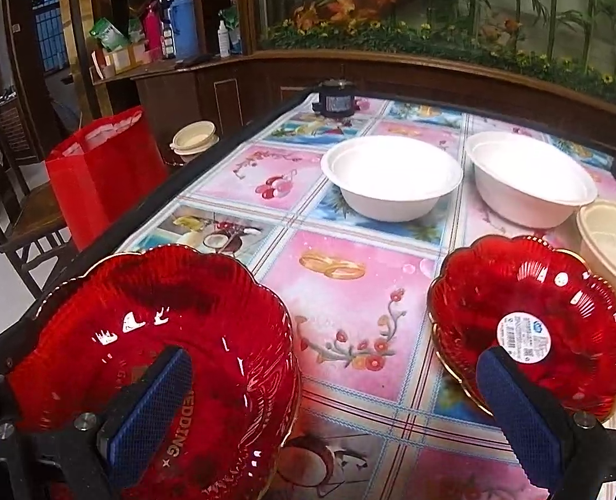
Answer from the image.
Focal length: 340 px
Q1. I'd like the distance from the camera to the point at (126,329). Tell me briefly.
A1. Close to 23.1 cm.

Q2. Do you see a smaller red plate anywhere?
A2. yes

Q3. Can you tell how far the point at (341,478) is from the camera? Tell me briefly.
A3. About 14.9 cm.

